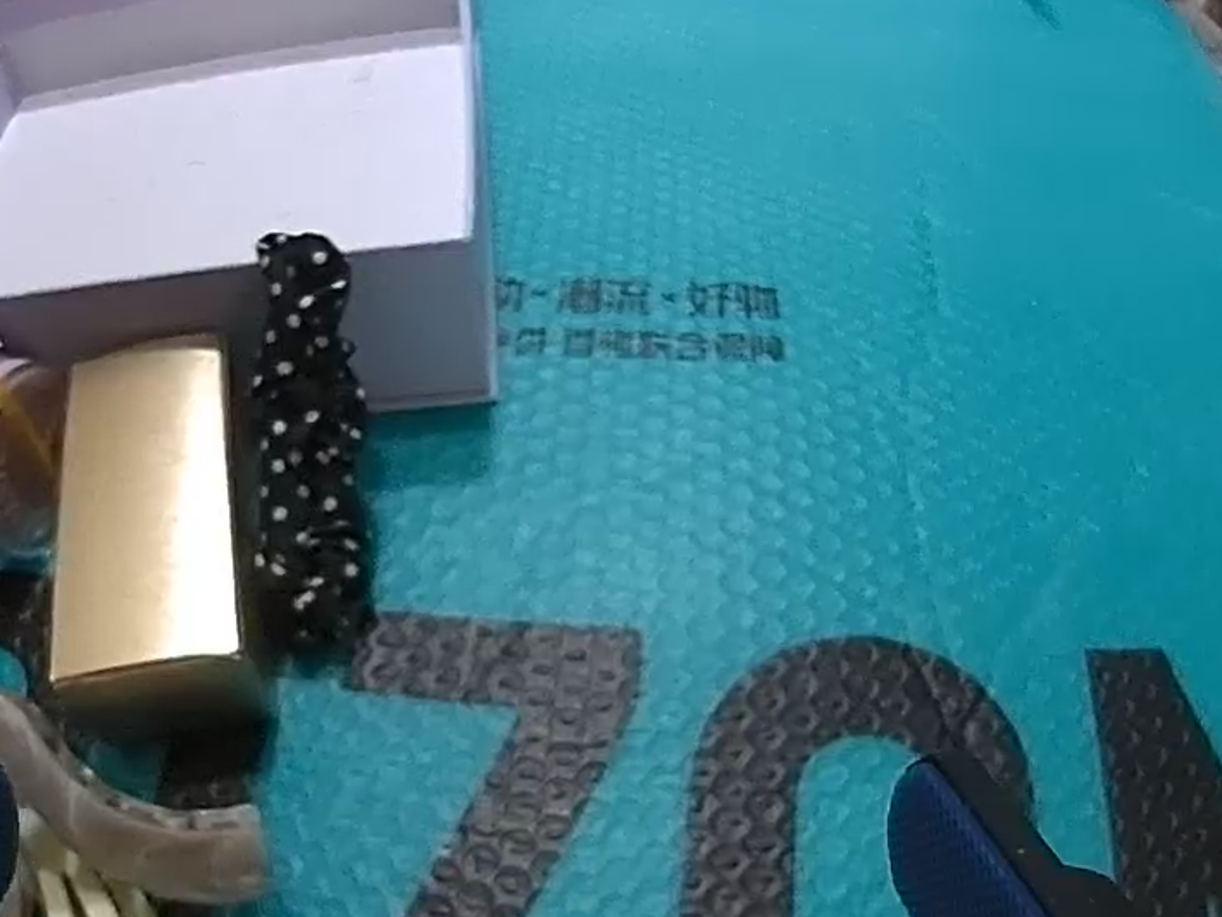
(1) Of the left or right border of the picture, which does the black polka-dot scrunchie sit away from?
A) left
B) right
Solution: B
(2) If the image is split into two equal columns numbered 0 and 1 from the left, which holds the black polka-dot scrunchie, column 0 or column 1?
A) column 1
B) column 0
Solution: B
